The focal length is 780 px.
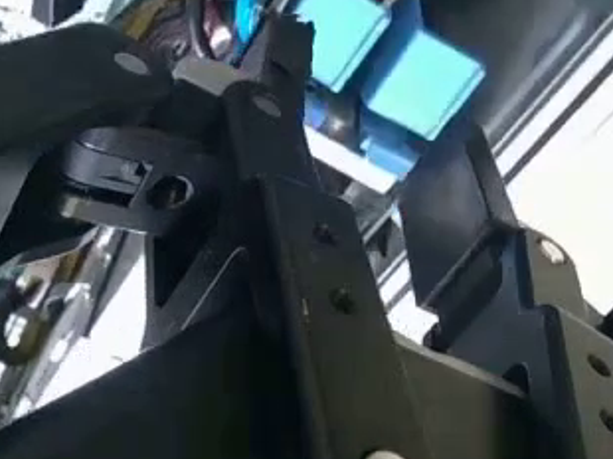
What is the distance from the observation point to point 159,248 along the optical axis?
0.353 ft

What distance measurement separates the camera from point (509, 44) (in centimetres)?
22.7

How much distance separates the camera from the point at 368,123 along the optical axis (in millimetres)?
212

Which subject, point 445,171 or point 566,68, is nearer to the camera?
point 445,171

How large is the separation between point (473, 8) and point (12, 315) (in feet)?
0.897

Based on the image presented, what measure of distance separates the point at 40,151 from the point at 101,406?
33 millimetres

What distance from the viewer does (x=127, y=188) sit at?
0.101 metres

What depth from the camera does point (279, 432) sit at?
2.84 inches

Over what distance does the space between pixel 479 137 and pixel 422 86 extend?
0.196 ft

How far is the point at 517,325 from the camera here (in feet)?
0.344

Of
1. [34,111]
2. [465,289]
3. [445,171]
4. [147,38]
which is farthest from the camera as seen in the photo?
[147,38]

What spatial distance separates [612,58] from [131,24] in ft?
0.536

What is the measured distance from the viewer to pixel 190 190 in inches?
4.13

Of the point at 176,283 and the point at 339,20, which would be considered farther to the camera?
the point at 339,20

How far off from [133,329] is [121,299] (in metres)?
0.014

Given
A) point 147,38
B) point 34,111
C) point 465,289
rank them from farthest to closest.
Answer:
point 147,38
point 465,289
point 34,111

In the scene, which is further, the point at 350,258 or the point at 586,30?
the point at 586,30

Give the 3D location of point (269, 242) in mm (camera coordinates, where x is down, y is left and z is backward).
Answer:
(1, 4, -86)

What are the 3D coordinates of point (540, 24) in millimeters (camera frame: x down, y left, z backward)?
(-58, -67, -217)

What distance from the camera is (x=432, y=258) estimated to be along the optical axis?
13.5 cm

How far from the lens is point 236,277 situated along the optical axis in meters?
0.092

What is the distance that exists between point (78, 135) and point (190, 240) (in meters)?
0.022

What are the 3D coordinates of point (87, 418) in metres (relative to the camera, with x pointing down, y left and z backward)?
(0.015, 0.018, -0.067)
